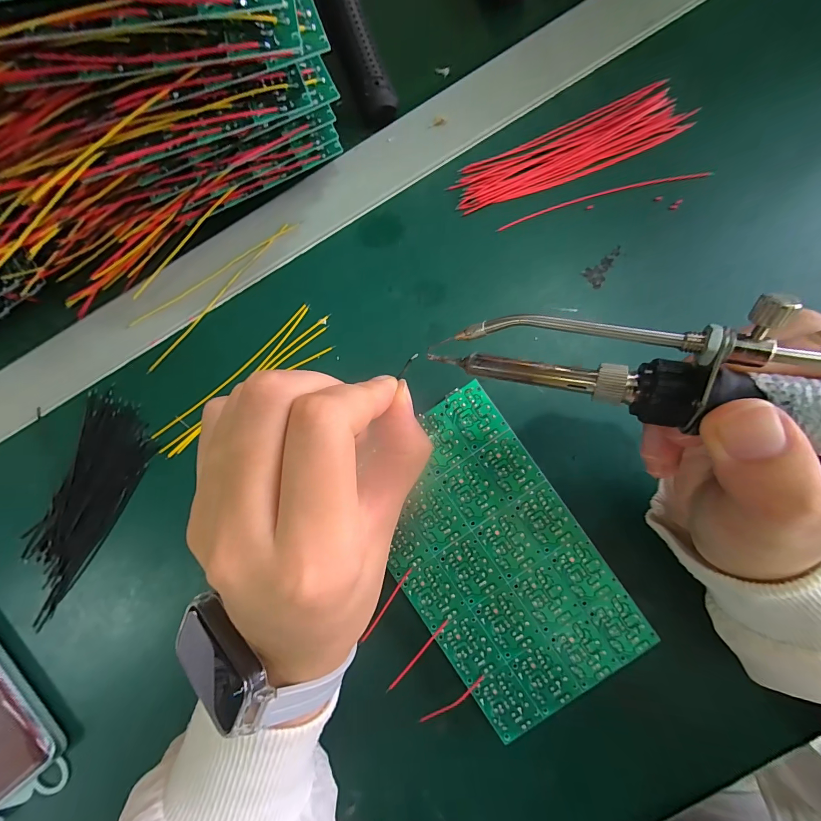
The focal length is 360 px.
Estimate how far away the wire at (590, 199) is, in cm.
21.7
